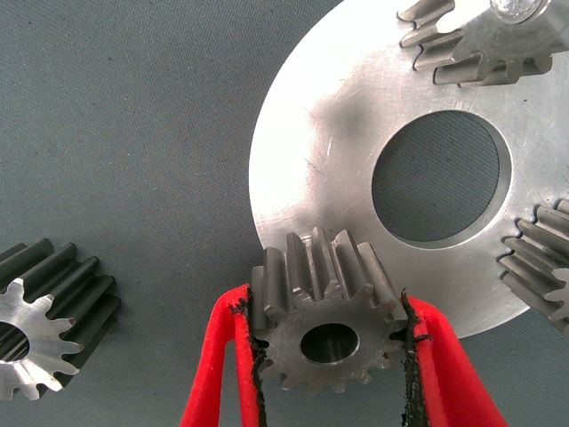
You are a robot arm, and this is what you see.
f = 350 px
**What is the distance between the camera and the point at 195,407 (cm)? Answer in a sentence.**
I'd say 6.5 cm.

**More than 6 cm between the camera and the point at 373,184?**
Yes

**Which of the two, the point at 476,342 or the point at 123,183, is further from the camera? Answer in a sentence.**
It would be the point at 476,342.

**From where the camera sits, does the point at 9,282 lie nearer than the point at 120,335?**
Yes

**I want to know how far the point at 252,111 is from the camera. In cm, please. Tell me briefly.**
Depth: 12.3 cm.

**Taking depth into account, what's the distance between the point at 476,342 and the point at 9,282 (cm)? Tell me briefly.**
~18.7 cm

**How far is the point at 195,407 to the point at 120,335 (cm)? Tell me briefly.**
About 10.4 cm, straight-line.

